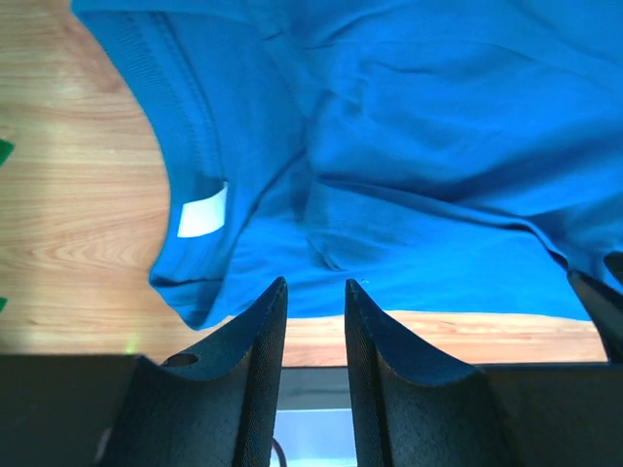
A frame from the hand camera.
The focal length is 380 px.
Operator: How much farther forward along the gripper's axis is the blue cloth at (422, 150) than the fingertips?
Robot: 4.3 cm
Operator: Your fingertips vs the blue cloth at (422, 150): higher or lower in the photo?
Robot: Lower
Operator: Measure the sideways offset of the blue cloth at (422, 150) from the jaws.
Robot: Right by 4.3 cm
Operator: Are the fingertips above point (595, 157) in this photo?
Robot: No
